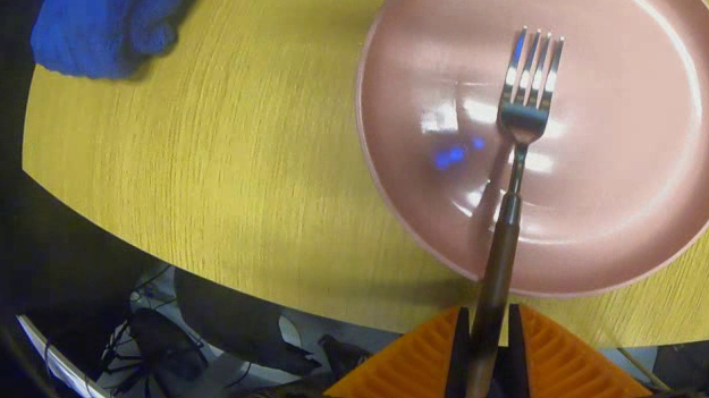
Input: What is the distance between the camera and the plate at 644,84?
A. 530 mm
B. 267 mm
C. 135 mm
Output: C. 135 mm
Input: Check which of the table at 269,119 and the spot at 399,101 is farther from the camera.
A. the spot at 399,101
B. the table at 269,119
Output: B. the table at 269,119
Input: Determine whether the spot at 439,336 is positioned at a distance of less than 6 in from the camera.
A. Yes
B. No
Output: A. Yes
